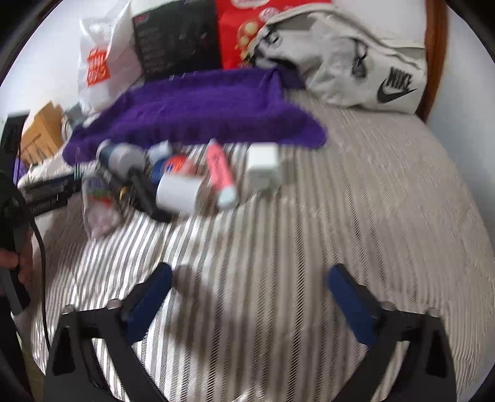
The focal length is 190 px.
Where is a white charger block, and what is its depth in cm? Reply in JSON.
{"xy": [263, 173], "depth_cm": 14.5}
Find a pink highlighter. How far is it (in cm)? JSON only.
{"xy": [222, 180], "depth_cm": 15.7}
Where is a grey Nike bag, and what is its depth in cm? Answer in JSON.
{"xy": [348, 63], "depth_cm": 18.6}
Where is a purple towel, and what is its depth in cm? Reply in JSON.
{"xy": [241, 105], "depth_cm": 24.6}
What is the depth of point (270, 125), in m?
0.170
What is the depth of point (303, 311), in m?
0.103
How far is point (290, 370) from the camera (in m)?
0.081
